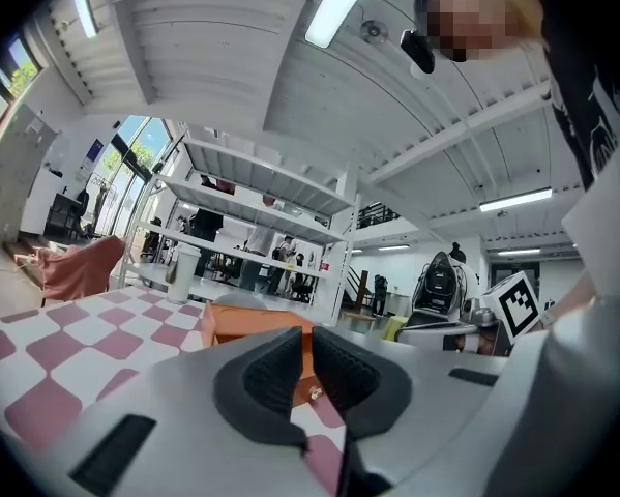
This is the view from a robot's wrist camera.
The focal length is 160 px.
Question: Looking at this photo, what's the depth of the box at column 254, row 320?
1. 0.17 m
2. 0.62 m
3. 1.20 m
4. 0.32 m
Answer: 4

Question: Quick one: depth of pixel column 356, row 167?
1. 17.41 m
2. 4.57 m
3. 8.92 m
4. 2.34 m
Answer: 4

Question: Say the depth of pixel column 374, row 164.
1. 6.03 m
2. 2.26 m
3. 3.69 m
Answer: 2

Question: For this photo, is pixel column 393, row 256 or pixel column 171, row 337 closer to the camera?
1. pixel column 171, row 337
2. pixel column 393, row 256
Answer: 1

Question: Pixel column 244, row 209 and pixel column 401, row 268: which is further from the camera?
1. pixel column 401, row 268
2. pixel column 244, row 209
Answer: 1

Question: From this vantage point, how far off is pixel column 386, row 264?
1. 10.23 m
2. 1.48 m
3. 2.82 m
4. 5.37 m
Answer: 4

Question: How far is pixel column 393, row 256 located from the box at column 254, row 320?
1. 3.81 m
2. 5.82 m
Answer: 2

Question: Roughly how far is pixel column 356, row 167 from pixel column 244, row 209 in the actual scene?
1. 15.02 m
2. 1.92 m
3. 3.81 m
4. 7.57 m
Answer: 2

